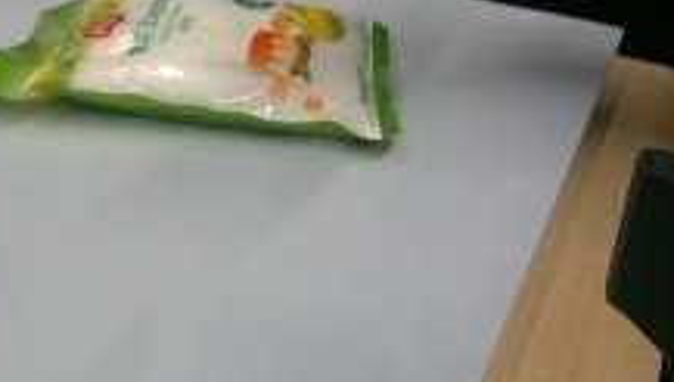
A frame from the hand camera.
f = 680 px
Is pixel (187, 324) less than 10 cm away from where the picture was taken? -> no
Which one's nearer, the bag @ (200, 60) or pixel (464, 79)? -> bag @ (200, 60)
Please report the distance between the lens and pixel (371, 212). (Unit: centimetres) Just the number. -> 30.5
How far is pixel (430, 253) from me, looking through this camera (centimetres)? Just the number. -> 28.8
